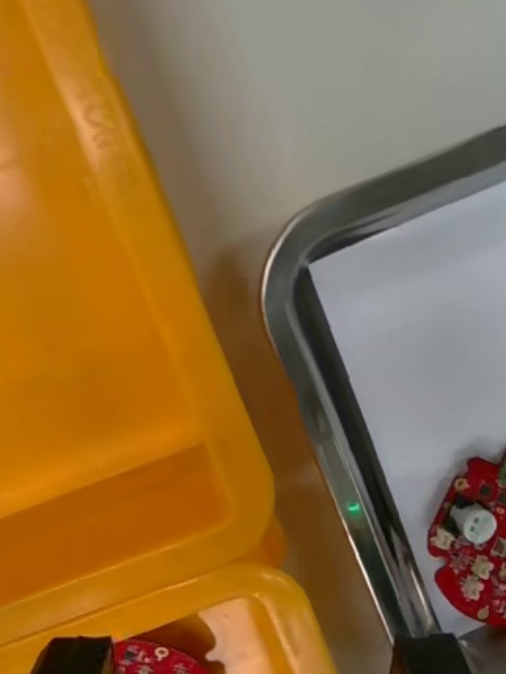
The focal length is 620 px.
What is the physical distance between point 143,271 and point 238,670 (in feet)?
0.723

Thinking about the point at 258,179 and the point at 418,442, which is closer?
the point at 258,179

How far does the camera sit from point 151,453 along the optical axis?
0.900 ft

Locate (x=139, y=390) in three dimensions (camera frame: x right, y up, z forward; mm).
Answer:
(-49, -23, 267)

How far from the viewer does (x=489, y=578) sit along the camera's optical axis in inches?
11.36

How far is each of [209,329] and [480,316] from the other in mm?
137

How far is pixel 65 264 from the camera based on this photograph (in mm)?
253

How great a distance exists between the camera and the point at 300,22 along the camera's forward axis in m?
0.242

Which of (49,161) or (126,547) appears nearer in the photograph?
(126,547)

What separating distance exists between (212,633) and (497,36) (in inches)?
11.60

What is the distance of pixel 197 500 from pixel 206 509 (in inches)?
0.40

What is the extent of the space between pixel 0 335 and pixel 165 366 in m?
0.069

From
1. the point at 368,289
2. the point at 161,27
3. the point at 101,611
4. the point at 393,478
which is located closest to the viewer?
the point at 101,611

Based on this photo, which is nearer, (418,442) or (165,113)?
(165,113)

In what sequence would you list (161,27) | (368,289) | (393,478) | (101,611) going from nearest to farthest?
(101,611) < (161,27) < (368,289) < (393,478)

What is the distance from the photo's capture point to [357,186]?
0.761 feet

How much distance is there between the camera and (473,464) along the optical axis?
0.284 metres

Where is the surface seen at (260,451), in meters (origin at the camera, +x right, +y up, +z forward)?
(0.002, -0.039, 0.207)

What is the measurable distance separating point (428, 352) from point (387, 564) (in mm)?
96

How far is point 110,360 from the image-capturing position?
0.264m

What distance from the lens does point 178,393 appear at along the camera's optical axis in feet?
0.883

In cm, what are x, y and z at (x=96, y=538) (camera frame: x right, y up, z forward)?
(-6.1, -7.8, 23.6)

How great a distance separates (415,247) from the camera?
262 millimetres
